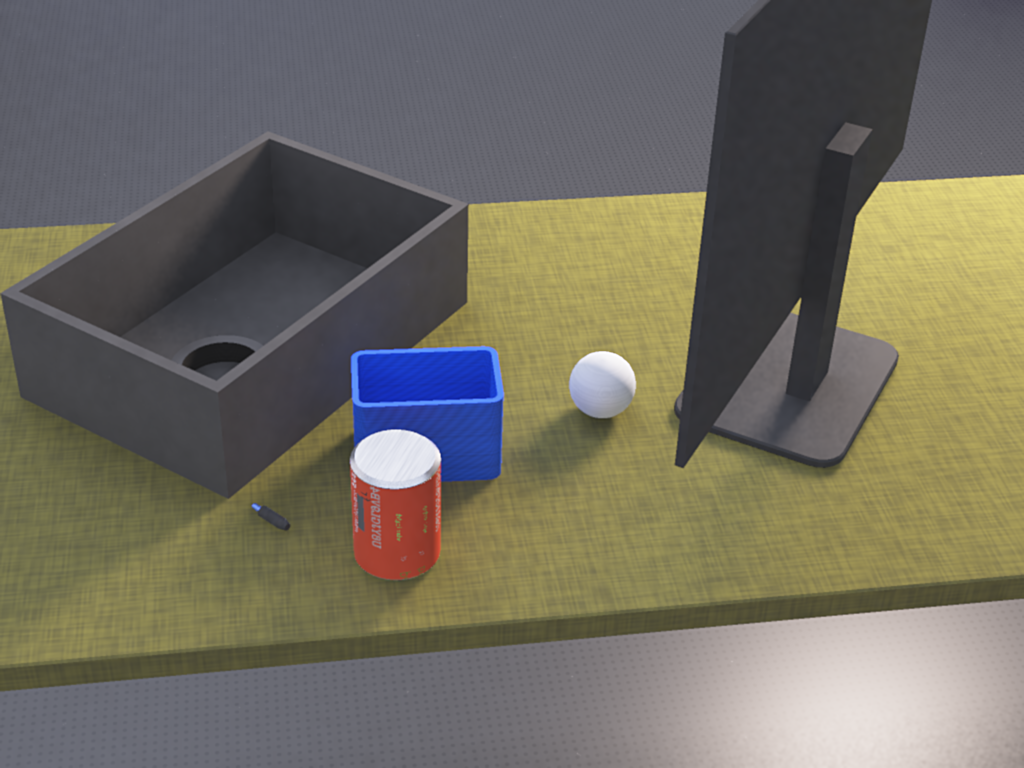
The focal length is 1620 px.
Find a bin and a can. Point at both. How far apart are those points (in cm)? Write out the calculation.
Bin: pixel (441, 421), depth: about 143.0 cm
Can: pixel (396, 504), depth: about 131.2 cm
Offset in the image plane: about 7.2 cm
Depth offset = 143.0 - 131.2 = 11.8 cm
Distance = sqrt(offset in the image plane^2 + depth offset^2) = sqrt(7.2^2 + 11.8^2) = 13.8 cm
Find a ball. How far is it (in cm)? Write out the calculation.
Location: (602, 385)
Opposite edges: (569, 385), (635, 385)
Size in pixels = 635 - 569 = 66 px
Physical size: about 6.2 cm
Depth = focal length * physical size / size in pixels = 1620 * 6.2 / 66 = 152.2 cm
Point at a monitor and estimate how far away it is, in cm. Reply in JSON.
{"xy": [795, 224], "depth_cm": 140.4}
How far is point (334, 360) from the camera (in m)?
1.516
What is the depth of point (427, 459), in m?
1.326
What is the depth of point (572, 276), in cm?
174.9
